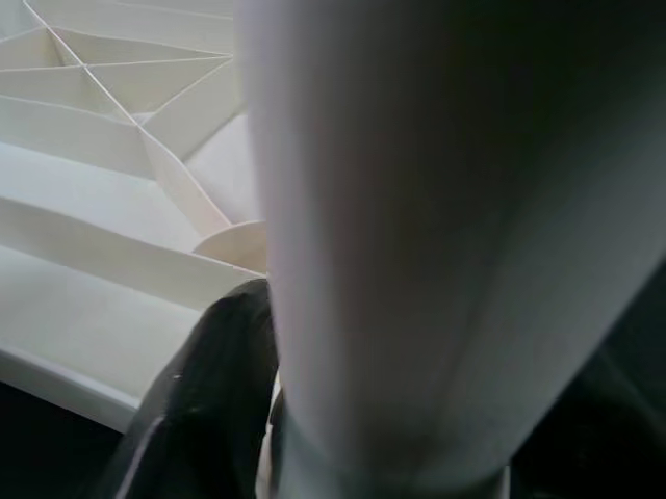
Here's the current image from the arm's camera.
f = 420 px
Camera distance of pixel [519, 445], in mm? Return JSON.
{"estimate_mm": 66}
How far away does pixel [336, 26] sit from the point where this was shot, in mm? Return JSON.
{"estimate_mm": 64}
I'd like to know the distance between pixel [520, 285] and the leg at [437, 238]. Report lengths in mm. Return JSON.
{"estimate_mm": 16}
What's the distance to the leg at [437, 238] from the camera position, in mm? Return JSON.
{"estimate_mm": 58}
Work out how far pixel [205, 351] is from pixel [604, 235]. Report lengths in mm. Return JSON.
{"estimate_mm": 64}
What is the depth value of pixel [205, 351], in mm? Return JSON.
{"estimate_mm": 64}
Distance from camera to pixel [520, 285]: does it exceed 30 mm? Return JSON.
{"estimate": true}
